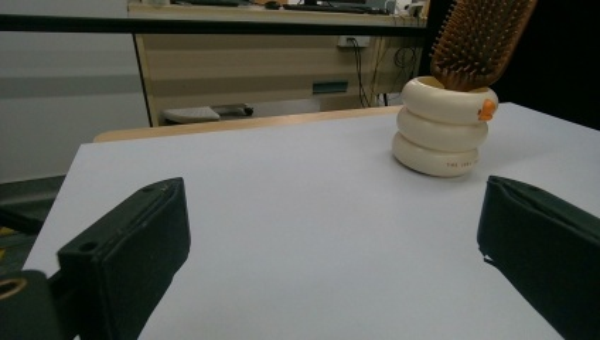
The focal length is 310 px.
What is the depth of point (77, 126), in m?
1.224
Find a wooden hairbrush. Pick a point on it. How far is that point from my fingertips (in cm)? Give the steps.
Where the fingertips would meet: at (326, 190), depth ≈ 11.4 cm
Wooden hairbrush: at (484, 24), depth ≈ 33.7 cm
Forward = object depth - fingertip depth = 33.7 - 11.4 = 22.3 cm
Right of the fingertips ≈ 19.4 cm
Down from the fingertips ≈ -16.8 cm
Straight-line distance = sqrt(forward^2 + right^2 + down^2) = sqrt(22.3^2 + 19.4^2 + (-16.8)^2) = 34.0 cm
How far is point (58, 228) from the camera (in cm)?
25.2
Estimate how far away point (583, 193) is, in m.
0.346
